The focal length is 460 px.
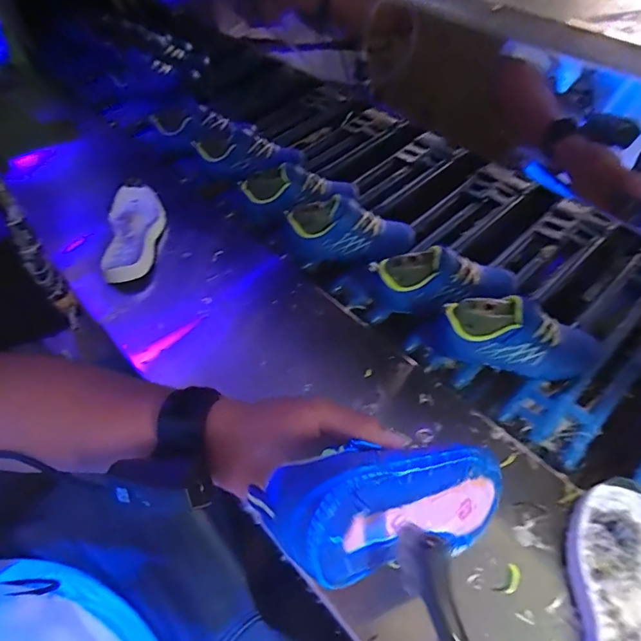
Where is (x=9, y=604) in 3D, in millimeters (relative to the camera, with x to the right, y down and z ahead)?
(-221, 202, 330)

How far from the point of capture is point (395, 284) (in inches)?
23.50

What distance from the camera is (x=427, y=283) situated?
1.920ft

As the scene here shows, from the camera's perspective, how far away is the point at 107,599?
1.566 feet

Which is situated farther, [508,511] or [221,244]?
[221,244]

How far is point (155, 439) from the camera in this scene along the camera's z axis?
0.324 m

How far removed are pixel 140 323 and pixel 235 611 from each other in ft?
1.190

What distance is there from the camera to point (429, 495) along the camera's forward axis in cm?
27.3

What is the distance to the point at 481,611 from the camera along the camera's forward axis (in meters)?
0.389

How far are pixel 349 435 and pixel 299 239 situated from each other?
443 millimetres

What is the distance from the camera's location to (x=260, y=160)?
78.5cm

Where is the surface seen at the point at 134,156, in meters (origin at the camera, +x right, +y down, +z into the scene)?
(-0.358, -0.316, 0.890)

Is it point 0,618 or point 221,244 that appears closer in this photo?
point 0,618

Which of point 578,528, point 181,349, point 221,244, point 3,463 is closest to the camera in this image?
point 3,463

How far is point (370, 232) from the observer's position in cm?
65.9

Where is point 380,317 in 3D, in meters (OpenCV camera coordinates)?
(0.081, -0.004, 0.632)

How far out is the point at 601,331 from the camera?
598 millimetres

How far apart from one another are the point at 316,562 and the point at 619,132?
1.937ft

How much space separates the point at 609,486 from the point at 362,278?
0.375 m

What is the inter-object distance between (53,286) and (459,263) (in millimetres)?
522

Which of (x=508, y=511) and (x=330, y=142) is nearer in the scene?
(x=508, y=511)

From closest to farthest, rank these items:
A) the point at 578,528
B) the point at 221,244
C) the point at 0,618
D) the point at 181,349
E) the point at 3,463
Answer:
the point at 0,618 → the point at 3,463 → the point at 578,528 → the point at 181,349 → the point at 221,244

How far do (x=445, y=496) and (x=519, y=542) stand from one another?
19.8cm
